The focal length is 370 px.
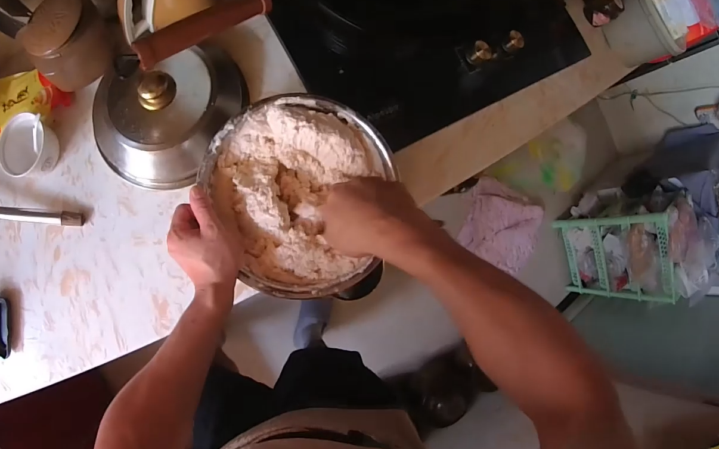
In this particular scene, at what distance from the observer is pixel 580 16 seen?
60.3cm

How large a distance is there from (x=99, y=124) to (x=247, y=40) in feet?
0.859

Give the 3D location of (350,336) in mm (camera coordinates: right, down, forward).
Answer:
(-24, 385, 1227)

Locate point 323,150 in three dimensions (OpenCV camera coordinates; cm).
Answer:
(-4.3, -8.9, 43.5)

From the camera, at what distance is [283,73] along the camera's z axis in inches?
20.30

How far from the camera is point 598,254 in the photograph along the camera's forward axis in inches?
42.40

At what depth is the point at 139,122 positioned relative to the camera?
0.474m

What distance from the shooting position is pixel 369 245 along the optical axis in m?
0.316

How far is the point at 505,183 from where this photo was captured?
4.347ft

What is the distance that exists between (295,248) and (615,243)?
1.064 metres

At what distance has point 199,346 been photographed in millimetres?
323

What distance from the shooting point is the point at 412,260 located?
29.0cm

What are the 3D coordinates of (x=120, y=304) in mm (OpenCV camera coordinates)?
(-339, 124, 441)

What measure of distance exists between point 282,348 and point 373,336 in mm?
312

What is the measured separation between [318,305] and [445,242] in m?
0.965

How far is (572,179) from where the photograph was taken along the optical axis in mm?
1035

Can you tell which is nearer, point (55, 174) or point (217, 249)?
point (217, 249)

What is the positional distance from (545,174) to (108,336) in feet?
3.887

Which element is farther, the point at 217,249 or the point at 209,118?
the point at 209,118

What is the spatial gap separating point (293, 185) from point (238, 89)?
0.580 ft
